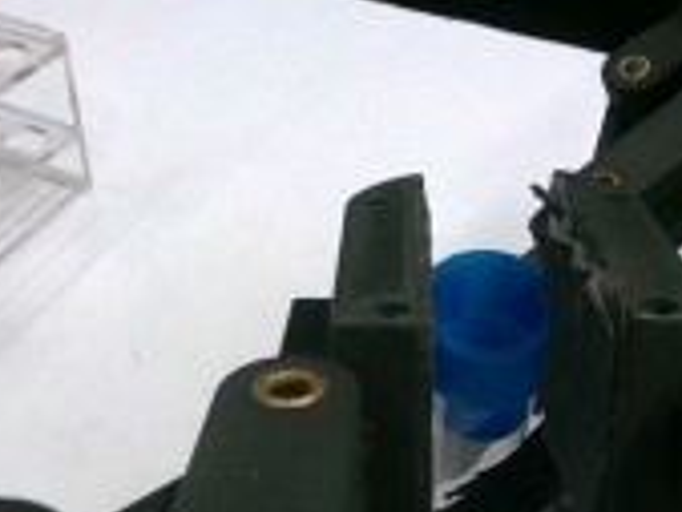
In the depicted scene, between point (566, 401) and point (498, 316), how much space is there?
0.012 meters

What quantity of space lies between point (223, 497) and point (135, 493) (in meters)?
0.224

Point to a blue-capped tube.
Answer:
(486,344)

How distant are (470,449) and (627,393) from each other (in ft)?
0.078

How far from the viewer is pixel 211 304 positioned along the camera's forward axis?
1.089 feet

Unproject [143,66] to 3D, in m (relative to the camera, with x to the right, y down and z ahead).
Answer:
(-0.102, -0.099, 0.463)

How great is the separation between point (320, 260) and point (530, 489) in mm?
254

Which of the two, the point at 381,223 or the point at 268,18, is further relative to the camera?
the point at 268,18

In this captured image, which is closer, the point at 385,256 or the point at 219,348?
the point at 385,256

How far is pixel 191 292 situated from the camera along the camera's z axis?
33.7 centimetres

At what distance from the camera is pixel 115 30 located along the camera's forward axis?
0.492 m

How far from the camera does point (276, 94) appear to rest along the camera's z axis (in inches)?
17.44

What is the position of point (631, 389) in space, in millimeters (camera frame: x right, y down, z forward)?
(26, 12, 76)

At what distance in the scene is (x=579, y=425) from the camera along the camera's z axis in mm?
86

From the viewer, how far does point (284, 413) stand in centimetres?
7.0

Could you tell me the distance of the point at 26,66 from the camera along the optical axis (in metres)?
0.324

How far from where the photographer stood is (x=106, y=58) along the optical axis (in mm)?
467
